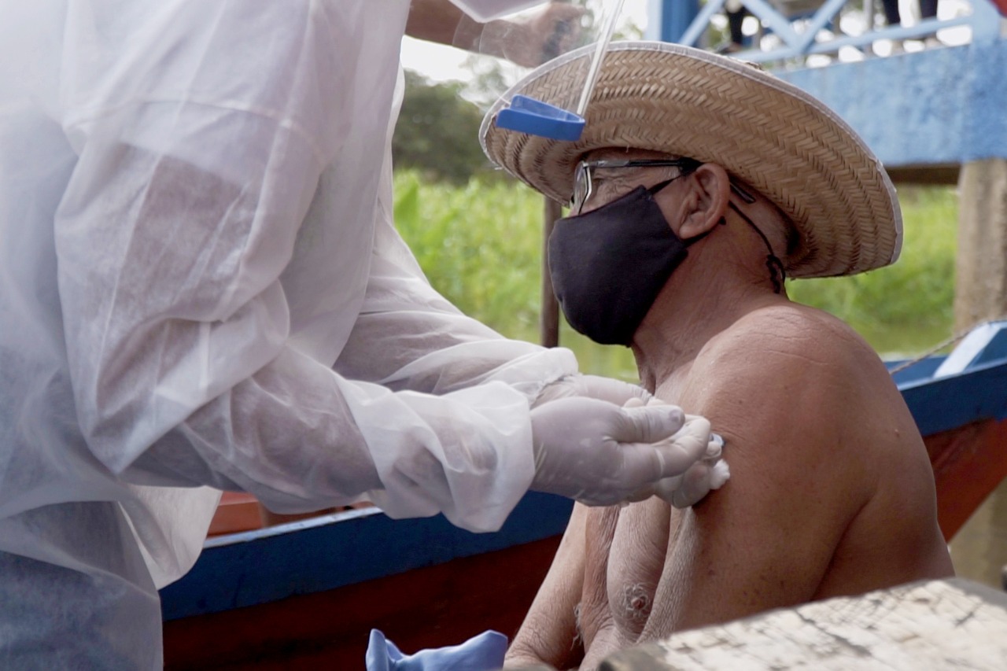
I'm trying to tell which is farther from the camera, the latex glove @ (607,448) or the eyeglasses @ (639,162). eyeglasses
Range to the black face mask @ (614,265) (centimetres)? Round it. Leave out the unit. 145
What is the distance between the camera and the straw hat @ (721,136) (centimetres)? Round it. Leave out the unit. 142
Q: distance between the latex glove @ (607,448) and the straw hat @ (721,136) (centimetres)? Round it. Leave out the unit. 36
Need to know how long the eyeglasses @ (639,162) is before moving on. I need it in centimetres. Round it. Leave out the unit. 17
